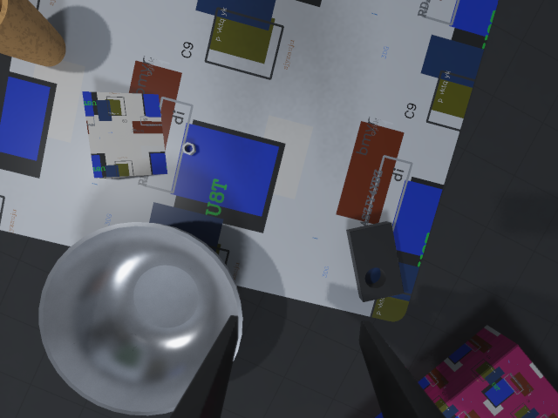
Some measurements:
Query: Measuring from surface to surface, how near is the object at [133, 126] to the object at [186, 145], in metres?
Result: 0.017
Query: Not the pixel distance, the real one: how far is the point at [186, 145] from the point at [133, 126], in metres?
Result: 0.045
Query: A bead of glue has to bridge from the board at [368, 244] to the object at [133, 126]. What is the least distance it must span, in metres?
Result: 0.168
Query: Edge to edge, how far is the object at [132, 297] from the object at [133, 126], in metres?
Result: 0.047
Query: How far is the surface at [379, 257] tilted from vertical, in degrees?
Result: 90
